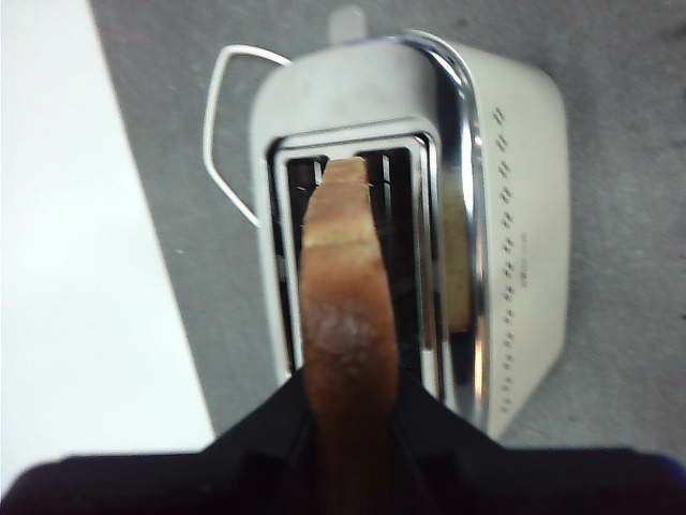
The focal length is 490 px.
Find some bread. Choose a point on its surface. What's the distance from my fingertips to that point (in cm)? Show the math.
Where the fingertips would meet: pixel (350, 356), depth ≈ 13.3 cm
Bread: pixel (343, 291), depth ≈ 8.6 cm
Ahead = object depth - fingertip depth = 8.6 - 13.3 = -4.7 cm
Right of the fingertips ≈ -0.1 cm
Down from the fingertips ≈ -2.1 cm
Total distance = sqrt(ahead^2 + right^2 + down^2) = sqrt((-4.7)^2 + (-0.1)^2 + (-2.1)^2) = 5.1 cm
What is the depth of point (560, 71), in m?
0.355
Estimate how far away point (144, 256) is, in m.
0.700
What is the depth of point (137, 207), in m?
0.703
